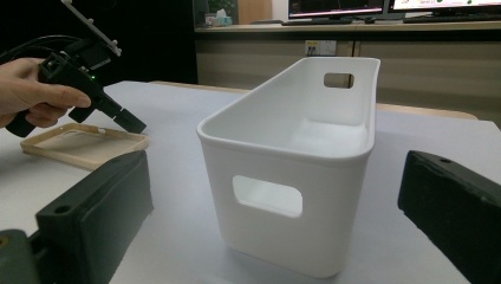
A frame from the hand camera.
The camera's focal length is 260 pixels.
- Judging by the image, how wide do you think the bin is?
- about 86mm
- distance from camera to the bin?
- about 122mm
